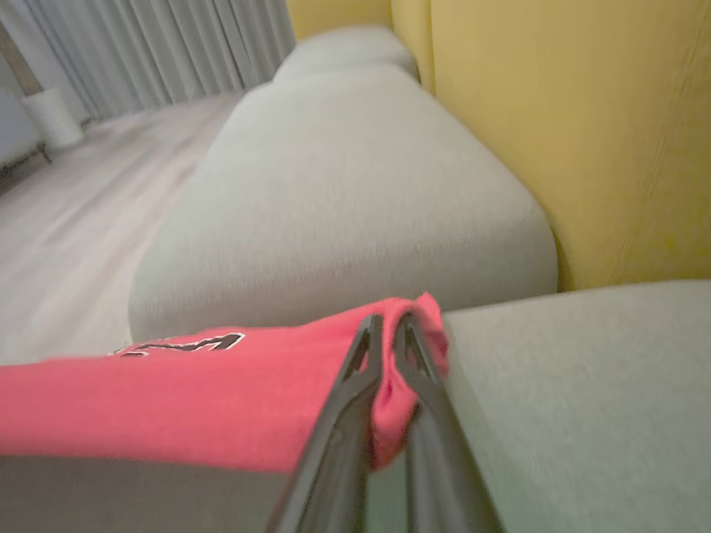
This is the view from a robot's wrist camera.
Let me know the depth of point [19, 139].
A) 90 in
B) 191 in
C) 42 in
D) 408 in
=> A) 90 in
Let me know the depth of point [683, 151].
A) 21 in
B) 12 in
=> B) 12 in
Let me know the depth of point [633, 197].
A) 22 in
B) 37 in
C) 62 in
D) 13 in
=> D) 13 in
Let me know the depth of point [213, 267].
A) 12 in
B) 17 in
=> B) 17 in
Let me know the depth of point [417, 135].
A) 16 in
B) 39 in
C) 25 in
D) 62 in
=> C) 25 in
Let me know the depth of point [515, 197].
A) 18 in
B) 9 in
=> A) 18 in
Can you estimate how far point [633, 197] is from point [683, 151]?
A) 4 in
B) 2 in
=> B) 2 in
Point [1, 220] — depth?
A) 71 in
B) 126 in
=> A) 71 in
